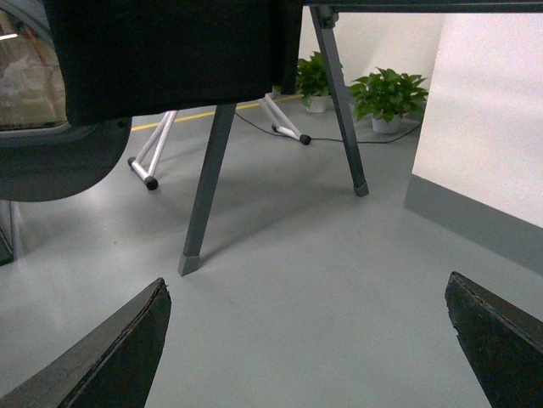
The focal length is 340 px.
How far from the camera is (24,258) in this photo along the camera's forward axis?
3.186 feet

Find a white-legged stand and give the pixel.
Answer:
[152, 153]

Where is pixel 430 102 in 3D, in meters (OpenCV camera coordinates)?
(0.413, -0.275, 0.874)

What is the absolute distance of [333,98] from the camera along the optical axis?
93.2cm

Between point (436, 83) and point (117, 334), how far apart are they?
3.150 ft

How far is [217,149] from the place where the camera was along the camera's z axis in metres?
0.720

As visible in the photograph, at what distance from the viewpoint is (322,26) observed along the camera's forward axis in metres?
0.823

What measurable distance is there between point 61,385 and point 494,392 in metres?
0.097

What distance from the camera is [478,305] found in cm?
8.5

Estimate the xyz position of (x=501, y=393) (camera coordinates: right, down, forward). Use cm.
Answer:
(5.5, 4.4, 8.0)

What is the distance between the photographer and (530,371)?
7.1 cm

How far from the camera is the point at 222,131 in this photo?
702 mm

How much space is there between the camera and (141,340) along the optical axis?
3.21 inches
